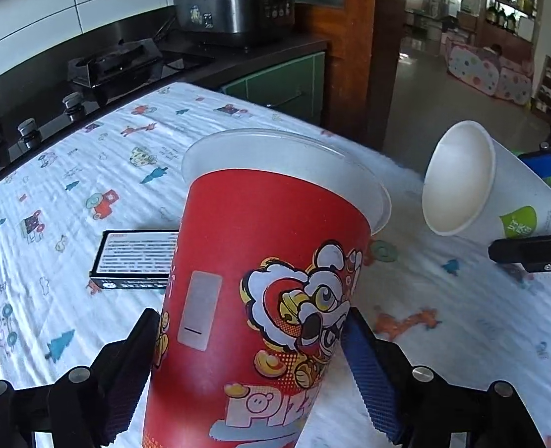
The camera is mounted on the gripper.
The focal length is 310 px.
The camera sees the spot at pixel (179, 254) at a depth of 10cm.
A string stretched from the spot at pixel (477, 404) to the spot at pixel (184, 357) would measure 9cm.
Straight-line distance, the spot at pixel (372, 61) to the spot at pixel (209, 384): 92cm.
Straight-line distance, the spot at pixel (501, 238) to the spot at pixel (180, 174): 27cm.
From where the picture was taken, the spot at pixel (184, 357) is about 8cm away.
